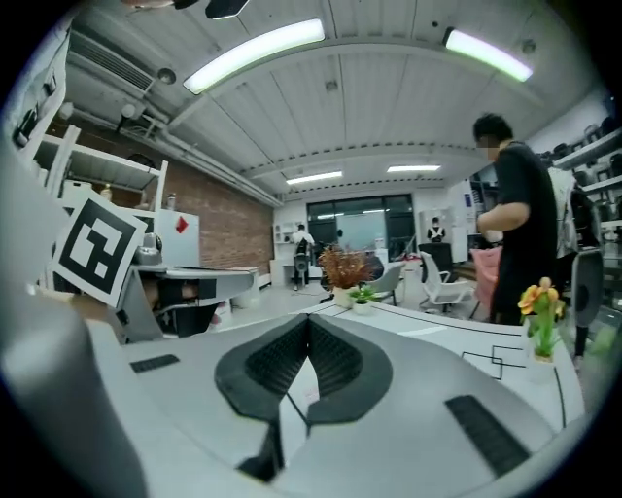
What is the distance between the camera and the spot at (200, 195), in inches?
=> Estimated at 83.4 inches.
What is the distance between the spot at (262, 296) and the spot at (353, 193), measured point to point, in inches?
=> Close to 152.2 inches.
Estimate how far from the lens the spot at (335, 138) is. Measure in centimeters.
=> It's roughly 218.2 centimeters from the lens.
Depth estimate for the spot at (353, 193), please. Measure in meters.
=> 4.322 meters, roughly.
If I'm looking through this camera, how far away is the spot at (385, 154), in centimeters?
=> Somewhere near 227.7 centimeters.
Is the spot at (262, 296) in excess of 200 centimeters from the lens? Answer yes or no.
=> yes
